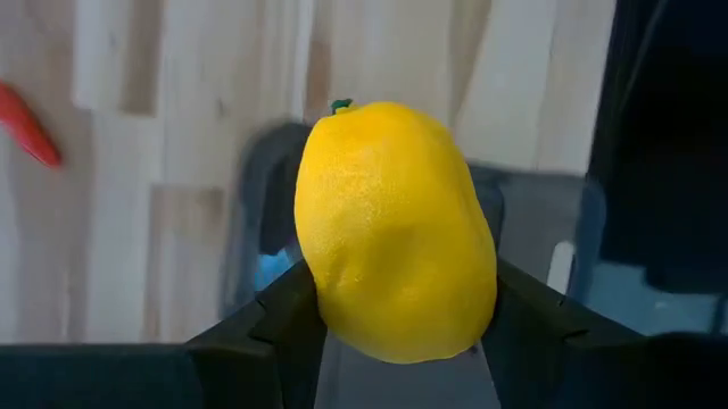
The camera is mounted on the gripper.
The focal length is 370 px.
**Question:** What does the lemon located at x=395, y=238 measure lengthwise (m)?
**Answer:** Approx. 0.06 meters.

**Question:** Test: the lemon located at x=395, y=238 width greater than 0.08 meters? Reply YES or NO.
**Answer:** NO.

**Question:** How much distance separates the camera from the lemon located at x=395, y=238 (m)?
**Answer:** Approx. 0.08 meters.

